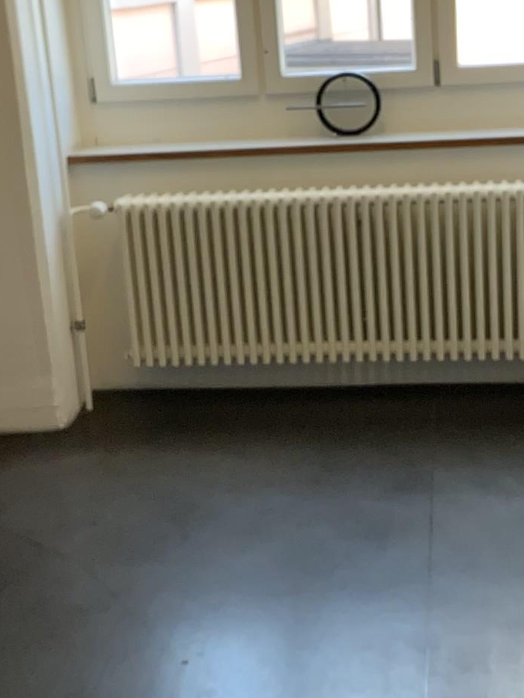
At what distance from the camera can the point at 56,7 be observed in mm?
4079

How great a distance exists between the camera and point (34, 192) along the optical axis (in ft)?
12.8

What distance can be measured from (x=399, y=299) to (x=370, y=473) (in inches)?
27.2

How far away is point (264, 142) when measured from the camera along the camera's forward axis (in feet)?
13.5

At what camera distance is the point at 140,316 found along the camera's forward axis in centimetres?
420

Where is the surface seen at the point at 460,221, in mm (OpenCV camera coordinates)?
(656, -420, 3921)

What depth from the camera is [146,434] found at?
406cm

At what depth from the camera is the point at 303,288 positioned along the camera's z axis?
406cm

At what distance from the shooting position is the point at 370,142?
13.3 ft

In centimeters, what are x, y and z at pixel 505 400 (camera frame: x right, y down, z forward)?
(82, 17, 405)

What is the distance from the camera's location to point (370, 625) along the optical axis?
2860mm

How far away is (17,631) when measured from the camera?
2.96m

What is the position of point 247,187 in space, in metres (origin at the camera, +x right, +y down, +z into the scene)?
(-0.05, -0.56, 4.12)
